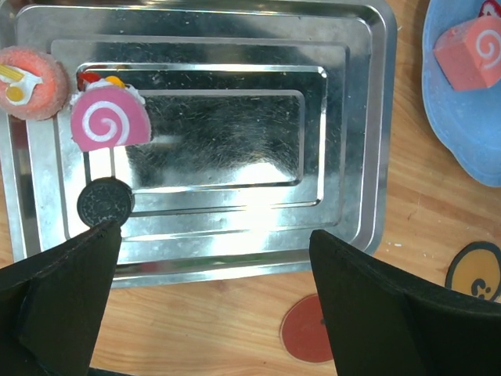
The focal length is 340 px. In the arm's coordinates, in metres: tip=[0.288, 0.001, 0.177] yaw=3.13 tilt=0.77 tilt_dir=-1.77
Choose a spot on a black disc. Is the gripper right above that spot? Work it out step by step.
Black disc: pixel (105, 204)
Going straight down, the gripper lands at: (184, 189)
Gap right in the image ≈ -0.069 m
Gap up in the image ≈ -0.011 m
Image right, in the arm's axes = (cos(yaw), sin(yaw)) = (cos(3.13), sin(3.13)) = (-1.000, 0.012)
Image up, in the arm's axes = (-sin(yaw), cos(yaw)) = (-0.012, -1.000)
Move = gap right × image right + gap up × image up = -0.069 × (-1.000, 0.012) + (-0.011) × (-0.012, -1.000) = (0.069, 0.010) m
Target = tip + move = (0.288, 0.001) + (0.069, 0.010) = (0.357, 0.011) m
Distance to move = √(0.069² + 0.010²) = 0.070 m
Lined up (within 0.02 m)? 0.070 ≥ 0.02, so no
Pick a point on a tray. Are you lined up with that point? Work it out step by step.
Tray: pixel (261, 76)
Going straight down, the gripper lands at: (184, 189)
Gap right in the image ≈ 0.069 m
Gap up in the image ≈ 0.104 m
Image right, in the arm's axes = (cos(yaw), sin(yaw)) = (cos(3.13), sin(3.13)) = (-1.000, 0.012)
Image up, in the arm's axes = (-sin(yaw), cos(yaw)) = (-0.012, -1.000)
Move = gap right × image right + gap up × image up = 0.069 × (-1.000, 0.012) + 0.104 × (-0.012, -1.000) = (-0.070, -0.103) m
Target = tip + move = (0.288, 0.001) + (-0.070, -0.103) = (0.218, -0.102) m
Distance to move = √((-0.070)² + (-0.103)²) = 0.125 m
Lined up (within 0.02 m)? 0.125 ≥ 0.02, so no
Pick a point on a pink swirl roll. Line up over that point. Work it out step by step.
Pink swirl roll: pixel (473, 50)
Going straight down, the gripper lands at: (184, 189)
Gap right in the image ≈ 0.251 m
Gap up in the image ≈ 0.130 m
Image right, in the arm's axes = (cos(yaw), sin(yaw)) = (cos(3.13), sin(3.13)) = (-1.000, 0.012)
Image up, in the arm's axes = (-sin(yaw), cos(yaw)) = (-0.012, -1.000)
Move = gap right × image right + gap up × image up = 0.251 × (-1.000, 0.012) + 0.130 × (-0.012, -1.000) = (-0.253, -0.127) m
Target = tip + move = (0.288, 0.001) + (-0.253, -0.127) = (0.035, -0.126) m
Distance to move = √((-0.253)² + (-0.127)²) = 0.283 m
Lined up already (within 0.02 m)? 0.283 ≥ 0.02, so no
